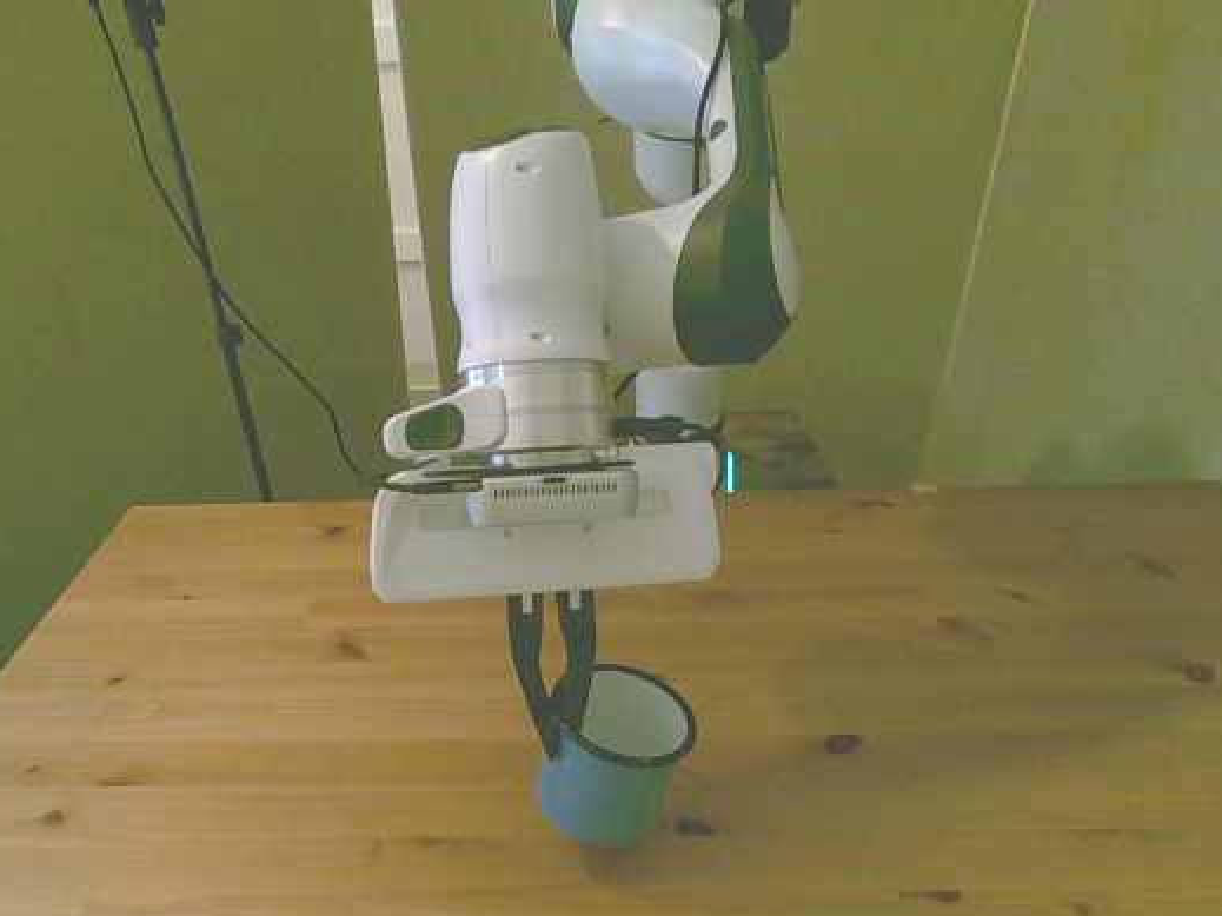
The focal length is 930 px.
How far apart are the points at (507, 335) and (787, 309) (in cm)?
16.6
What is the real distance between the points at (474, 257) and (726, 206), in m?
0.148
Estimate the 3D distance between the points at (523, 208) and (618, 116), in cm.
25.8
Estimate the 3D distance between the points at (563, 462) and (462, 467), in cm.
5.5
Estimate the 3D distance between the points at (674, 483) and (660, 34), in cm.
31.3
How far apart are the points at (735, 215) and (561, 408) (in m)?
0.149
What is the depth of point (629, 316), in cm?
54.4
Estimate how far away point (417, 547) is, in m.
0.513
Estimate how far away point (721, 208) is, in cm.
52.3
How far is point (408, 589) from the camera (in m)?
0.515
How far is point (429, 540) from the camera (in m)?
0.514
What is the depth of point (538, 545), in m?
0.521
